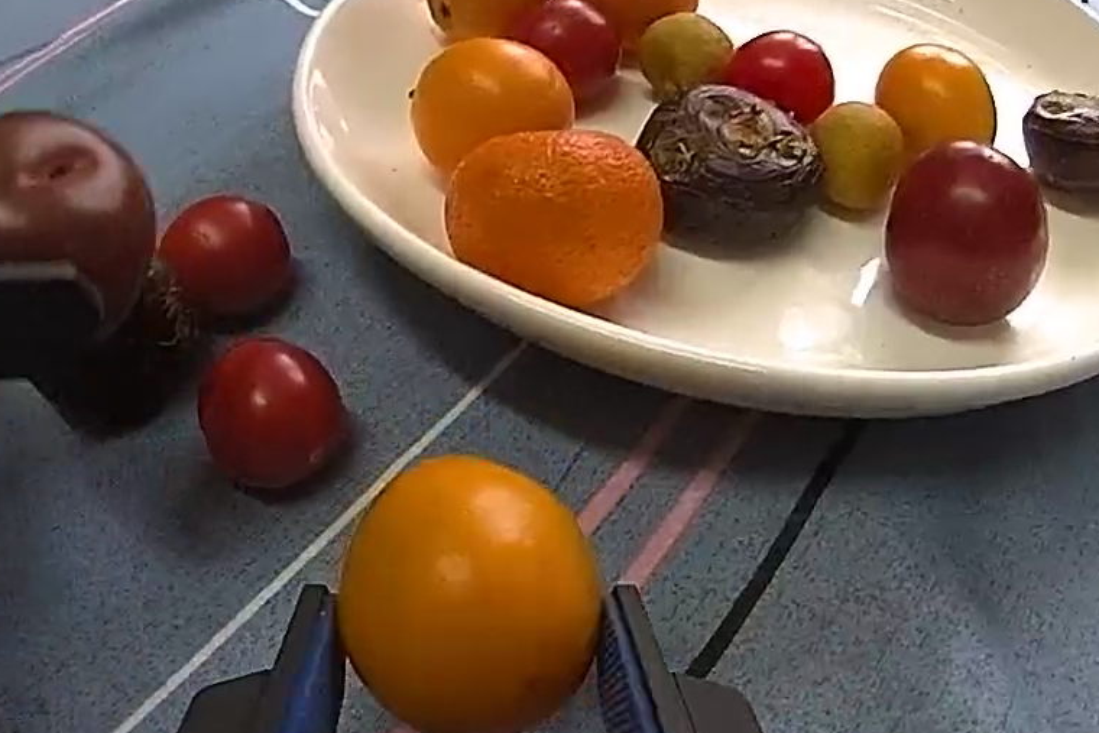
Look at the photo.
Tell me the width of the red tomato at (x=269, y=409) in the real world. Give it in m.

It's about 0.028 m across.

